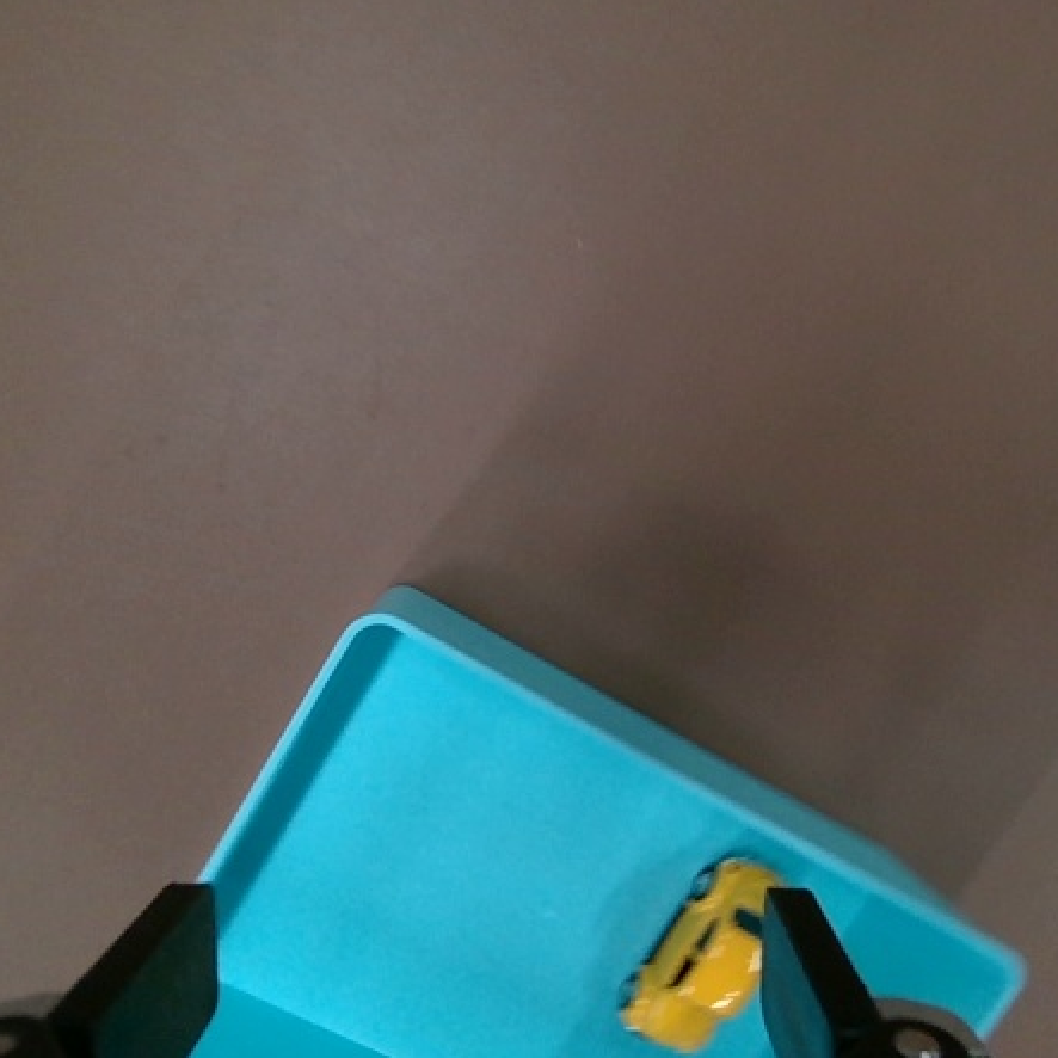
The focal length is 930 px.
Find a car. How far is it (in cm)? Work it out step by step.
Pixel: (698, 985)
Edge pixels: (656, 1042), (771, 872)
Size in pixels = √((771 − 656)² + (1042 − 872)²) = 205 px
Real size ≈ 9.8 cm
Distance from the camera = focal length × real size / size in pixels = 930 × 9.8 / 205 = 44.5 cm
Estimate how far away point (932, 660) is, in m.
0.469
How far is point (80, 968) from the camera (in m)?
0.455
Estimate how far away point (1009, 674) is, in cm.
47.4
